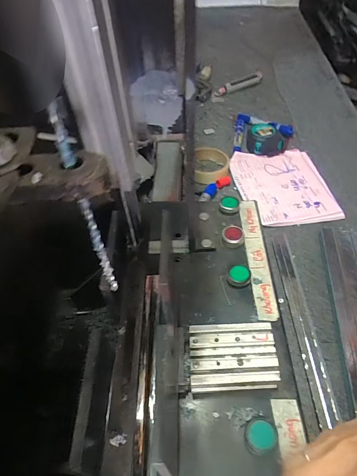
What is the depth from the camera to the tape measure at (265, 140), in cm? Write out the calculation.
Opposite edges: (246, 140), (285, 140)
Physical size parallel to the image plane: about 8.1 cm
Size in the image = 285 - 246 = 39 px
Focal length: about 320 px
Distance = focal length * physical size / size in the image = 320 * 8.1 / 39 = 66.5 cm
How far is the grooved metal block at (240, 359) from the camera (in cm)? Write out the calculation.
Opposite edges: (189, 359), (278, 359)
Physical size parallel to the image plane: about 8.5 cm
Size in the image = 278 - 189 = 89 px
Distance = focal length * physical size / size in the image = 320 * 8.5 / 89 = 30.6 cm
